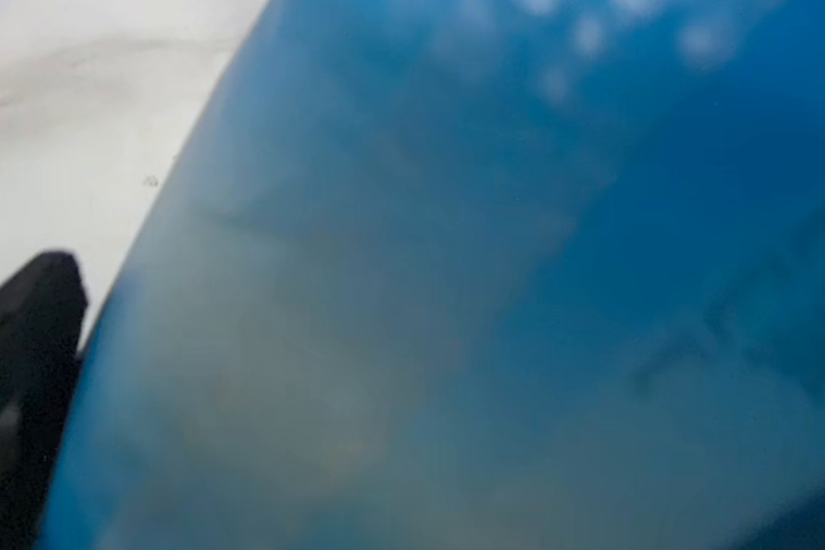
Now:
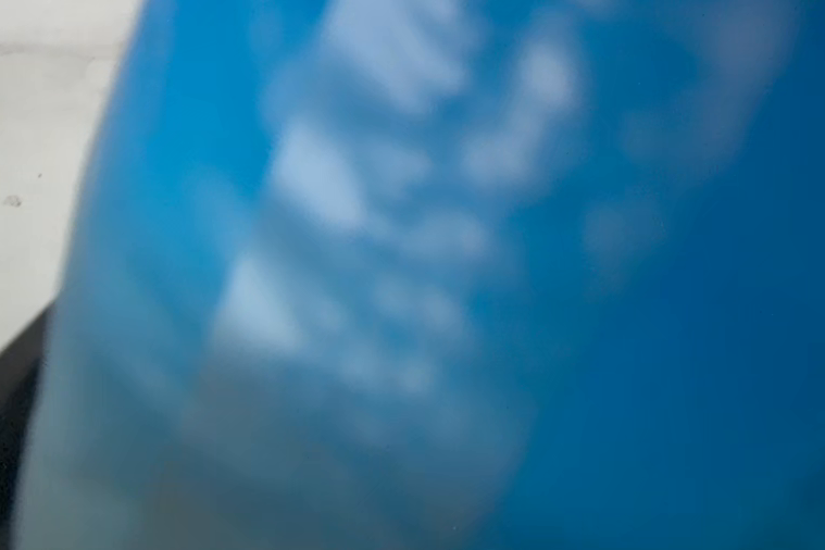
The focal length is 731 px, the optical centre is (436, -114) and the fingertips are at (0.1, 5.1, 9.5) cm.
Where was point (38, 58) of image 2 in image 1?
[171, 52]
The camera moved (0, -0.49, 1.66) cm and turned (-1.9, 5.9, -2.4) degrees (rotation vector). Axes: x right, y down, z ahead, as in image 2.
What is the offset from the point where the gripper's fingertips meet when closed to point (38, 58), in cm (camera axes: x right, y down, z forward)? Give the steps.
Match in image 1: (171, 52)
Lens distortion: small
Without the rotation = (171, 52) rotated by (1.9, -5.9, 2.4) degrees = (78, 20)
Shift in x = 78 − 38 = 40 px
Pixels from centre = 78 − 436 = -358 px
Depth = (focal length × move right − pixels from centre × move ahead) / shift = (731 × 0 − (-358) × 1.66) / 40 = (0 − (-594.28)) / 40 = 594.28 / 40 = 14.9 cm
Right of the camera ≈ -8.2 cm
Down from the camera ≈ 3.2 cm
From the fingertips = (right, down, depth) − fingertips = (-8.2, 3.2, 14.9) − (0.1, 5.1, 9.5) = (-8.3, -1.9, 5.4) cm
Between the fingers? no
